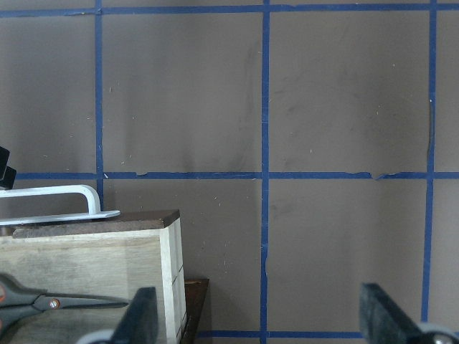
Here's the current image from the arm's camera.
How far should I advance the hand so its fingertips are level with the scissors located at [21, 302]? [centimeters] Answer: About 18 cm, forward only.
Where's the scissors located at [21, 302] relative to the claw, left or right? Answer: The scissors located at [21, 302]? left.
